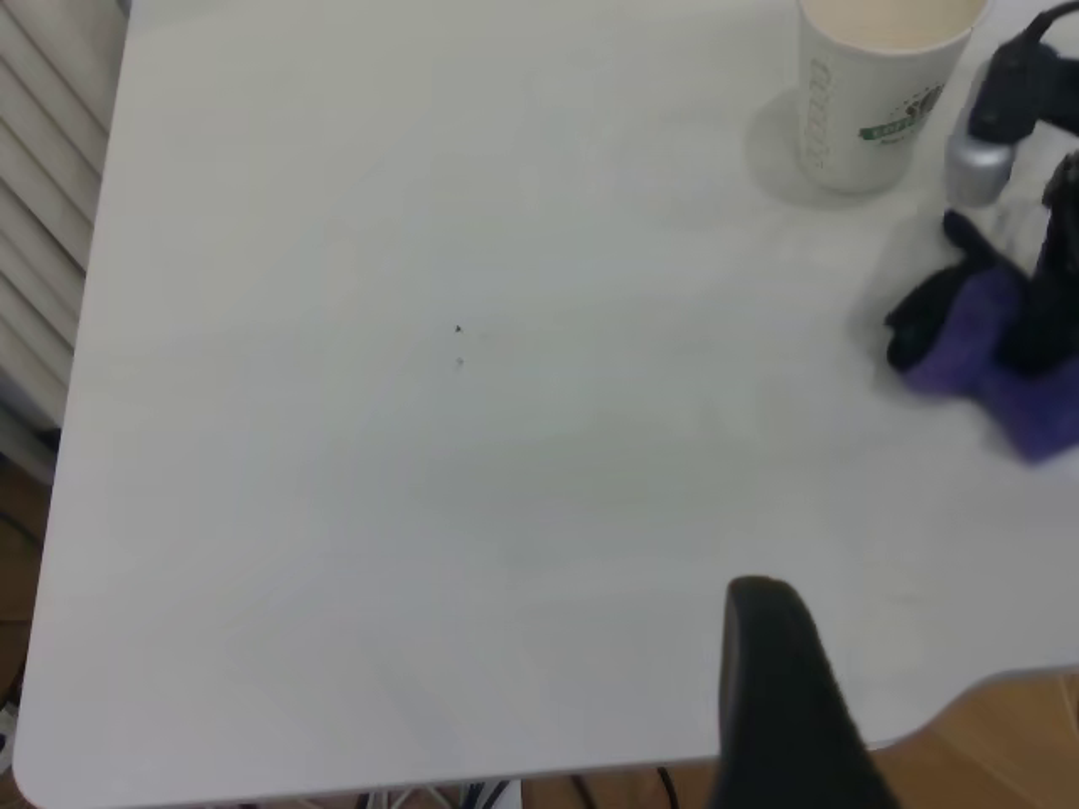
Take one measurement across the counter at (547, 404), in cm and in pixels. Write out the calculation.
True size ≈ 46.2 cm
Endpoints: (68, 404), (970, 404)
Size in the image = 970 - 68 = 902 px
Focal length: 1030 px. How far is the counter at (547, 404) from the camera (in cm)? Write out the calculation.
Distance = focal length × true size / size in the image = 1030 × 46.2 / 902 = 52.8 cm
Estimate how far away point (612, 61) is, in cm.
63.1
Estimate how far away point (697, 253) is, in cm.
56.3
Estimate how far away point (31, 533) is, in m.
1.422
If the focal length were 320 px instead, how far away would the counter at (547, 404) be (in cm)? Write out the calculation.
Distance = focal length × true size / size in the image = 320 × 46.2 / 902 = 16.4 cm
